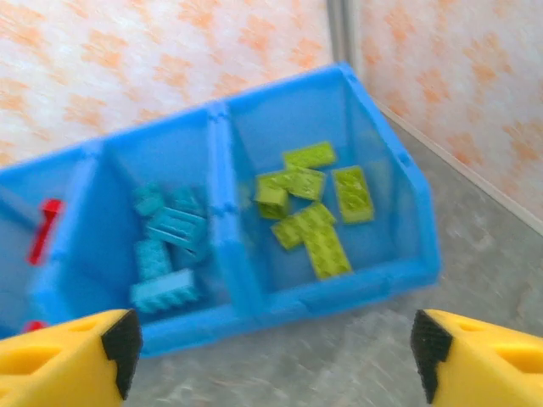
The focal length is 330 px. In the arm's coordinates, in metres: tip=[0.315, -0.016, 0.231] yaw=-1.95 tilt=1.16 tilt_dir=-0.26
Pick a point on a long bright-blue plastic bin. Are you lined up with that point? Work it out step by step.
Long bright-blue plastic bin: at (339, 292)
Going straight down, the gripper lands: below the image
Error right in the image ≈ 0.007 m
Error up in the image ≈ 0.078 m
Image right, in the arm's axes = (cos(yaw), sin(yaw)) = (cos(-1.95), sin(-1.95)) = (-0.370, -0.929)
Image up, in the arm's axes = (-sin(yaw), cos(yaw)) = (0.929, -0.370)
Move = error right * image right + error up * image up = 0.007 * (-0.370, -0.929) + 0.078 * (0.929, -0.370) = (0.070, -0.035) m
Target = tip + move = (0.315, -0.016) + (0.070, -0.035) = (0.385, -0.051) m
Length of the move = sqrt(0.070^2 + (-0.035)^2) = 0.078 m
Lined up (within 0.02 m)? 0.078 >= 0.02, so no
